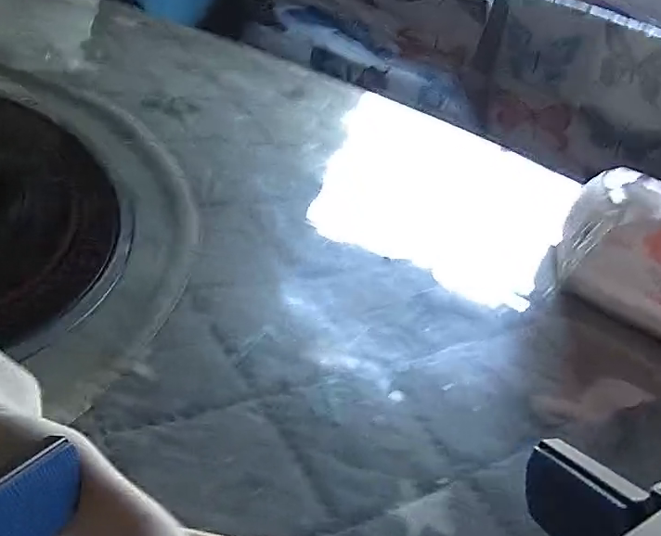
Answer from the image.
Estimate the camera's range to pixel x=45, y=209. Pixel x=45, y=209 sits about 0.267 m away.
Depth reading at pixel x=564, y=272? I'd estimate 0.368 m.
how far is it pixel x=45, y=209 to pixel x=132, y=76 Around 0.164 m, point to point.
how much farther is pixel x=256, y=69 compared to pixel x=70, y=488 Looks like 0.359 m.
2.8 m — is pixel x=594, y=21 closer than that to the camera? yes
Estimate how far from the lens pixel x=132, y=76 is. It's about 0.402 m away.
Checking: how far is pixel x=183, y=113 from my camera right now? Approximately 0.381 m.
